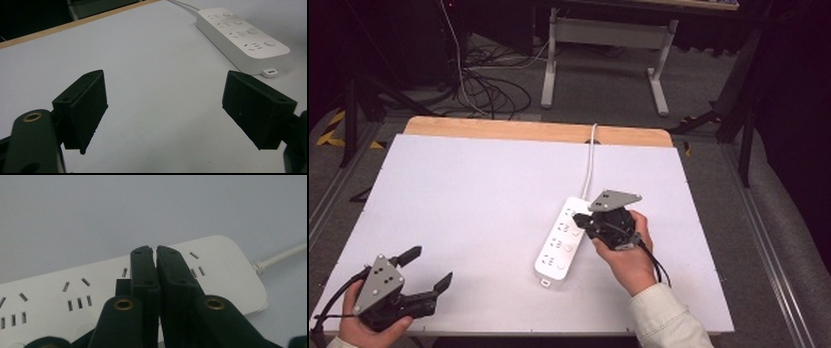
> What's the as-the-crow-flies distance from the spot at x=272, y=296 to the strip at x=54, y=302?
~0.176 meters
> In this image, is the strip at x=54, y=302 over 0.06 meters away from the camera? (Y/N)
Y
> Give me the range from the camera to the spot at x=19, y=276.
~0.189 meters
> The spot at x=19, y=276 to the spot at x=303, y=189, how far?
~0.317 meters
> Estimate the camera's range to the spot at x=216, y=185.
~0.279 meters
